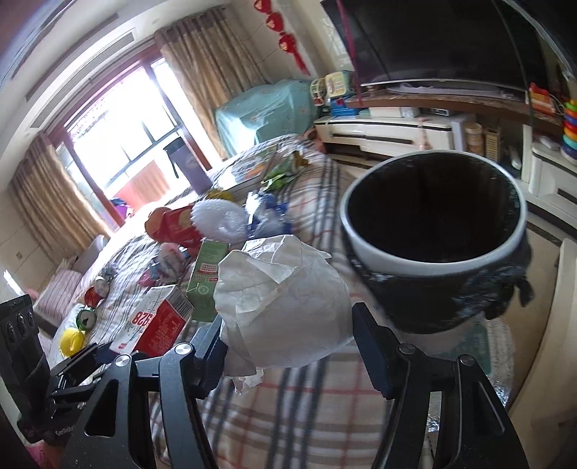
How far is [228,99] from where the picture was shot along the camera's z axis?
2070 millimetres

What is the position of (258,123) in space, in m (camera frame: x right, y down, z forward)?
(-0.283, -1.015, 1.595)

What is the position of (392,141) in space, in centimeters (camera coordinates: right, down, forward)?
(56.4, -60.2, 106.2)

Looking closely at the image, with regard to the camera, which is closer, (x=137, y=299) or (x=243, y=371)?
(x=243, y=371)

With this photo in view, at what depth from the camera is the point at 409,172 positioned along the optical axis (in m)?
0.26

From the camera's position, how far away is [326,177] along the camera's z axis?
34.8cm

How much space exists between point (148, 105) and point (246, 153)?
11.775 ft

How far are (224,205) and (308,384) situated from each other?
231 millimetres

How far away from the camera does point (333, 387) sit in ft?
0.42

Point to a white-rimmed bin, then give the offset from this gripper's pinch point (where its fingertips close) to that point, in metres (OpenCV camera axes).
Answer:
(364, 249), offset (0.056, -0.035, 0.042)

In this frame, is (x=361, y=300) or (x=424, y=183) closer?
(x=361, y=300)

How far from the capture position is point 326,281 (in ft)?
0.33

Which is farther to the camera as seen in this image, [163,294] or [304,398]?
[163,294]

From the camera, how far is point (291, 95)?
4.940 ft

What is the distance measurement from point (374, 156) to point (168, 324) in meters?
1.48

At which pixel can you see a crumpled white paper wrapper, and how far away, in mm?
[285, 307], 88 mm

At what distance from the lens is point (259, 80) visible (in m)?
2.11

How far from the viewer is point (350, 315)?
0.331 feet

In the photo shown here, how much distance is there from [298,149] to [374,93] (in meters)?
1.00
